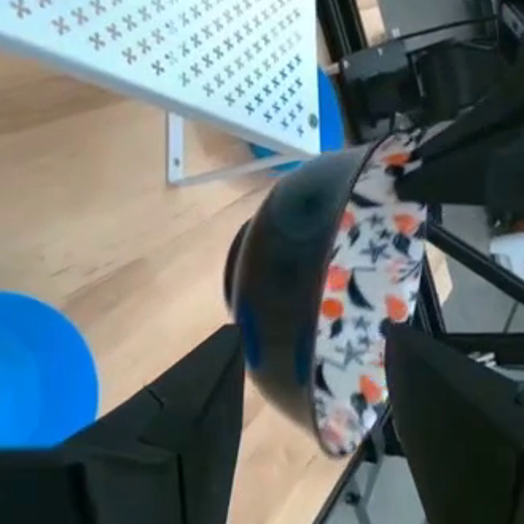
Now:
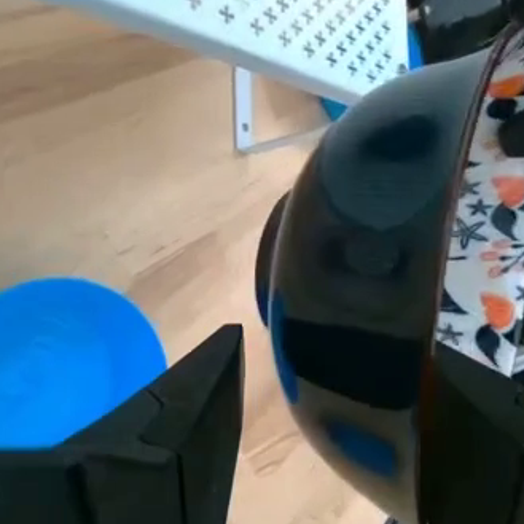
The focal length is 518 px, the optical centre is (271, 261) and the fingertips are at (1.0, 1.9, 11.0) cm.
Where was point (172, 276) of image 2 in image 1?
[104, 296]
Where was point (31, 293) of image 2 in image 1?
out of view
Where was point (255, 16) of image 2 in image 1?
[183, 70]
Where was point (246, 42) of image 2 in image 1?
[175, 92]
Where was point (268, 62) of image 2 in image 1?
[196, 110]
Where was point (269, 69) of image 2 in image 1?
[198, 116]
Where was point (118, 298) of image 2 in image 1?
[52, 312]
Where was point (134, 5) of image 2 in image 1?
[79, 59]
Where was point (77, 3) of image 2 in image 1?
[27, 55]
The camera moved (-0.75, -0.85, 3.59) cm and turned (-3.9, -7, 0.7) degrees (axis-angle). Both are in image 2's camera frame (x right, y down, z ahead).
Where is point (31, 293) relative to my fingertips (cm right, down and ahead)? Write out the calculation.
In image 1: out of view, so can't triangulate
Depth by eye ≈ 24.3 cm
Right of the camera = (x − centre x) × depth / focal length = (31 − 271) × 24.3 / 518 = -11.3 cm
Down from the camera = (y − centre y) × depth / focal length = (293 − 261) × 24.3 / 518 = 1.5 cm
From the fingertips = (right, down, depth) − fingertips = (-11.3, 1.5, 24.3) − (1.0, 1.9, 11.0) = (-12.3, -0.4, 13.3) cm
Is that point where the fingertips would close? no
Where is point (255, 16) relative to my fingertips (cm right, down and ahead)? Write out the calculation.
In image 1: (183, 70)
Lens distortion: small, but the shift is too small to rely on once the turn is undone
Depth by eye ≈ 21.3 cm
Right of the camera = (x − centre x) × depth / focal length = (255 − 271) × 21.3 / 518 = -0.7 cm
Down from the camera = (y − centre y) × depth / focal length = (16 − 261) × 21.3 / 518 = -10.1 cm
From the fingertips = (right, down, depth) − fingertips = (-0.7, -10.1, 21.3) − (1.0, 1.9, 11.0) = (-1.7, -12.0, 10.3) cm
Is that point where the fingertips would close? no
